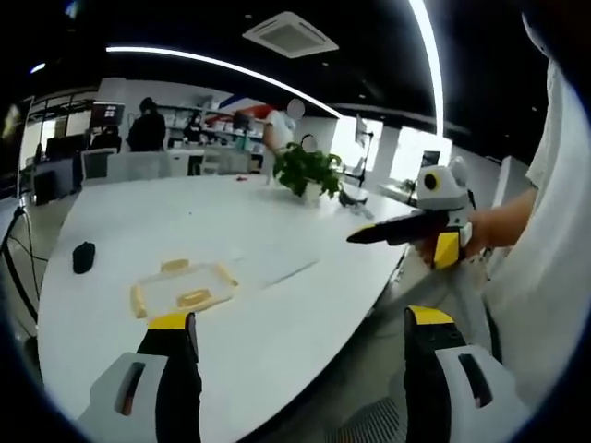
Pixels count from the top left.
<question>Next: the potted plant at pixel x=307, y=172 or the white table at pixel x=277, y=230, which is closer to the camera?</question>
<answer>The white table.</answer>
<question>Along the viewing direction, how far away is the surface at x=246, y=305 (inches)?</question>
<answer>12.0 in.</answer>
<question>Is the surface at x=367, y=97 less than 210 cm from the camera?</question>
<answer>No.</answer>
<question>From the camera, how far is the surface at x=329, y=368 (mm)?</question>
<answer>222 mm.</answer>
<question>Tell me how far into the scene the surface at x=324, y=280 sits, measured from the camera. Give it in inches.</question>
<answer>16.6 in.</answer>
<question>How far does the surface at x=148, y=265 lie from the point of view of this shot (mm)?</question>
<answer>307 mm.</answer>
